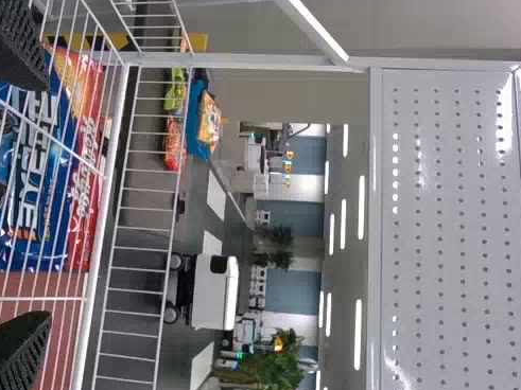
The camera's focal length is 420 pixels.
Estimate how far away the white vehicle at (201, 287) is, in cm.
402.7
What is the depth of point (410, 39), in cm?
163.2
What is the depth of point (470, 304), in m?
0.467
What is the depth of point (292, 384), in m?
6.865
